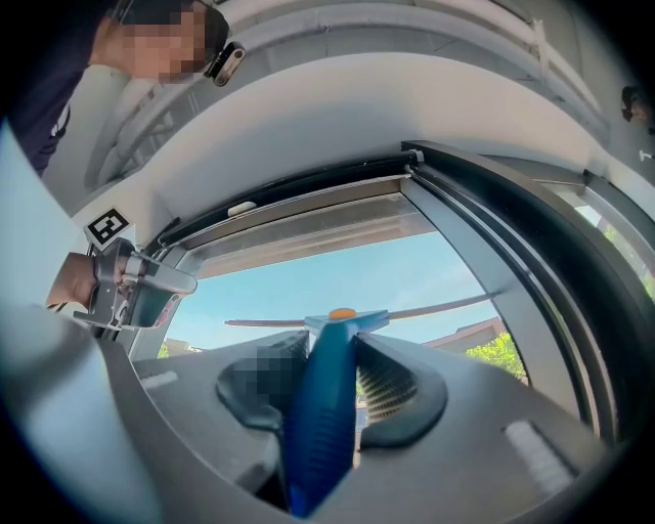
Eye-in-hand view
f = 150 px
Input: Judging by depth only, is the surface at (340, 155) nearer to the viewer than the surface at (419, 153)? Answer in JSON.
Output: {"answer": false}
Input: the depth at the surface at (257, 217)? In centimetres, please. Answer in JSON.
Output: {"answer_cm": 40.0}
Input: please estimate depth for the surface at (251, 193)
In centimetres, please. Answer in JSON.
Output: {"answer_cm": 32.3}
